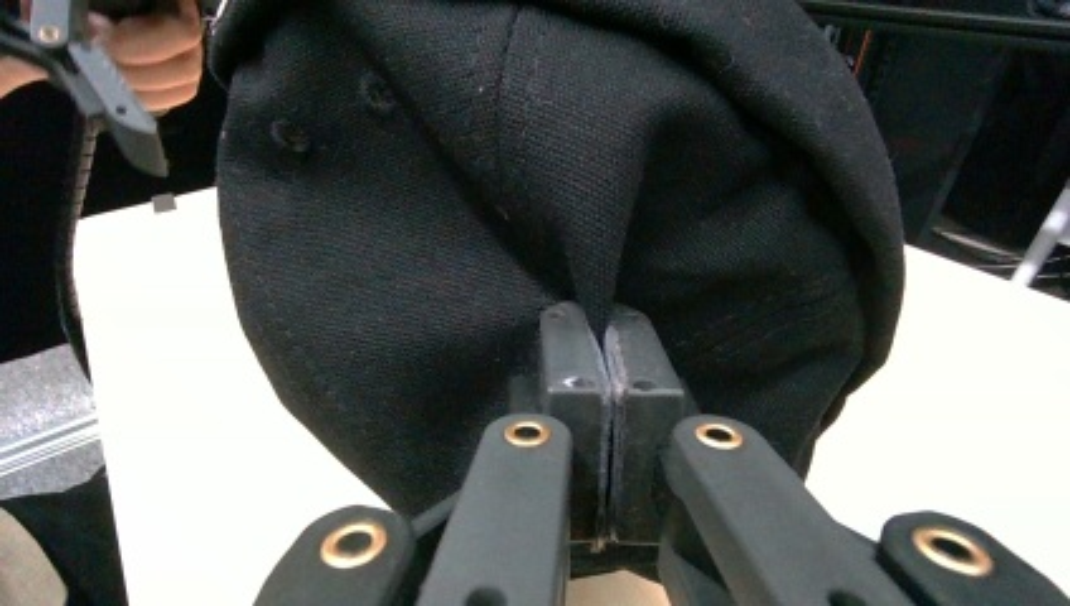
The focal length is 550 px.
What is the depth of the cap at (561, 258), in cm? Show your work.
True span ≈ 15.2 cm
Edges: (225, 258), (902, 258)
Span in the image = 902 − 225 = 677 px
Distance = focal length × true span / span in the image = 550 × 15.2 / 677 = 12.3 cm
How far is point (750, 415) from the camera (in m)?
0.13
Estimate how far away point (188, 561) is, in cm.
25.8
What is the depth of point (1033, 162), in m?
1.63
